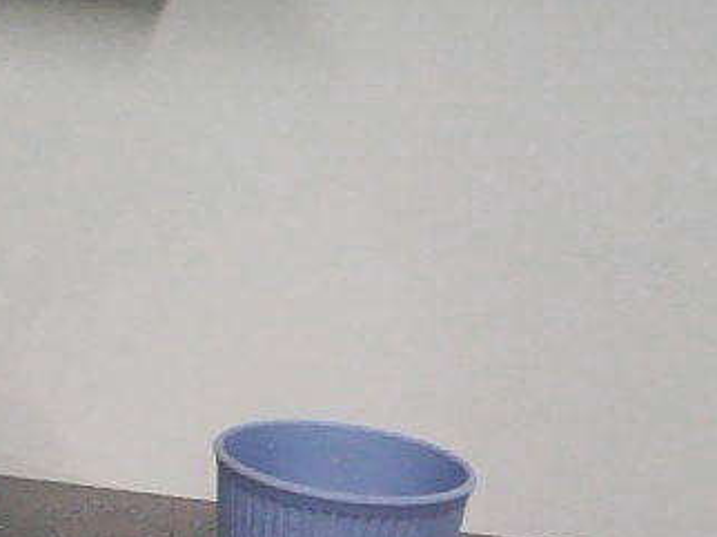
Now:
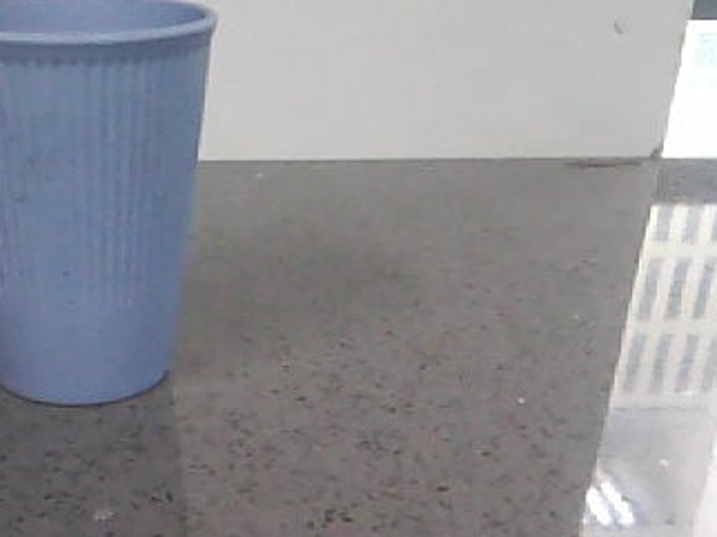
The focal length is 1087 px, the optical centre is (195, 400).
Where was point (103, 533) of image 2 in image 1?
out of view
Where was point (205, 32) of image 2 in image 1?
[467, 495]
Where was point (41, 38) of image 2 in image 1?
[332, 496]
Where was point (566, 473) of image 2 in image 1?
out of view
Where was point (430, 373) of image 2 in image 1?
out of view
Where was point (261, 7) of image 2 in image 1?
[476, 399]
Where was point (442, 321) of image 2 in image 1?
out of view
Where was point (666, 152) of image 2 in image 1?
out of view
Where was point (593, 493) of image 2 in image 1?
out of view
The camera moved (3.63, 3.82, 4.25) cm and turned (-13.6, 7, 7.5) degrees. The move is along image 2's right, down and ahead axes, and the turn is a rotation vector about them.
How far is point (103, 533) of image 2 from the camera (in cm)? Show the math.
In image 1: out of view, so can't triangulate
Depth ≈ 26.4 cm
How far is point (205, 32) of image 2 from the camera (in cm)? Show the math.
In image 1: (467, 495)
Lens distortion: small
Without the rotation = (467, 495) rotated by (13.6, -7, -7.5) degrees = (324, 209)
Parallax in y = 209 − 32 = 177 px
Pixels from centre = 209 − 400 = -191 px
Depth = (focal length × move down − pixels from centre × move ahead) / parallax = (1087 × 3.82 − (-191) × 4.25) / 177 = (4152.34 − (-811.75)) / 177 = 4964.09 / 177 = 28.0 cm
